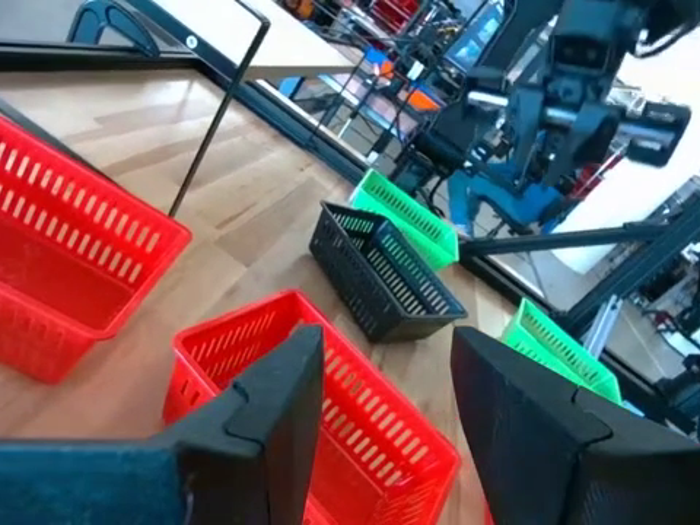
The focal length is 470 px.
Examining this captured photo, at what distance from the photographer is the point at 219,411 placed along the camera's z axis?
6.5cm

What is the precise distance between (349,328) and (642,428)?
380mm

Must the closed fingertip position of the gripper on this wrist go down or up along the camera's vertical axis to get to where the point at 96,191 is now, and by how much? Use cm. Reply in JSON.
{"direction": "up", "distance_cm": 6.3}

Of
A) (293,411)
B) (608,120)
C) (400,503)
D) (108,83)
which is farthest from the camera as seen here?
(108,83)

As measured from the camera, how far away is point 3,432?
0.205 metres

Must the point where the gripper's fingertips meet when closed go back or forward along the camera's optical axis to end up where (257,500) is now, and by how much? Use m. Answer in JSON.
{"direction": "back", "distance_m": 0.055}

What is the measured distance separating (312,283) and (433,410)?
0.530ft

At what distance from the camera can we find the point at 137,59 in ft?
1.934

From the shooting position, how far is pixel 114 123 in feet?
1.519

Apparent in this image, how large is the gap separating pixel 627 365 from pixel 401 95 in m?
1.398

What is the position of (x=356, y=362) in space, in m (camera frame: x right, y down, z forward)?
(0.004, 0.065, 0.307)

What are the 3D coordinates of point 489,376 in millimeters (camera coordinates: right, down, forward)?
(25, 20, 84)

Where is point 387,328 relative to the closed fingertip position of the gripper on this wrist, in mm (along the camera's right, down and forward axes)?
(23, 40, 321)

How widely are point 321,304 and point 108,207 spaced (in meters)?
0.207

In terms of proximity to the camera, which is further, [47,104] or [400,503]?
[47,104]

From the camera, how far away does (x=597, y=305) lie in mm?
758

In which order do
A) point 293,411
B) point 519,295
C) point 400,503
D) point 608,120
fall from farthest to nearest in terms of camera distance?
point 519,295, point 608,120, point 400,503, point 293,411

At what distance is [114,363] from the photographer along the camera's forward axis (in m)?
0.262

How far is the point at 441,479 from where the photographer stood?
268 millimetres

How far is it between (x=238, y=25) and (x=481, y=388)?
367 millimetres

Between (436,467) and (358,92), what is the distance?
1.862m

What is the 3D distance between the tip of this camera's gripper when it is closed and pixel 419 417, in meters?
0.201

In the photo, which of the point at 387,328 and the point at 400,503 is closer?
the point at 400,503

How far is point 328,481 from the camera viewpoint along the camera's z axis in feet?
0.936

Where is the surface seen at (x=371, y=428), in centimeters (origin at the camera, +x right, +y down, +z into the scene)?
(1.4, 10.8, 30.5)

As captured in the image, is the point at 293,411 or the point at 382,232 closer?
the point at 293,411

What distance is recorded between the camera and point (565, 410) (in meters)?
0.066
